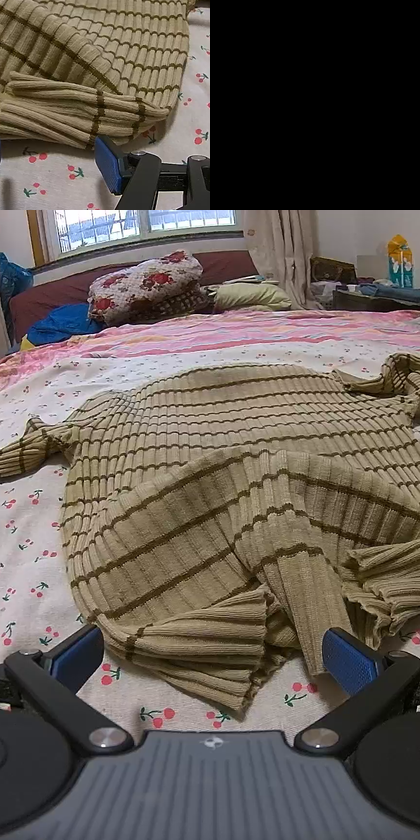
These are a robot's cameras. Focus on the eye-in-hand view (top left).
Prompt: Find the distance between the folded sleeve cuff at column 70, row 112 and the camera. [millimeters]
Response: 195 mm

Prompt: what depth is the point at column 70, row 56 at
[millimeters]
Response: 210 mm

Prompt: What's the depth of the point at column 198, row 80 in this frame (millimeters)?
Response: 258 mm

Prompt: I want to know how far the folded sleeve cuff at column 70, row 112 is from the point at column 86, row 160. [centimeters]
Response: 4 cm

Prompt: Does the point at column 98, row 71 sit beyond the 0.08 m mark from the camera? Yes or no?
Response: Yes

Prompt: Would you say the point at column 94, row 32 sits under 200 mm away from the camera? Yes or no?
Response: No

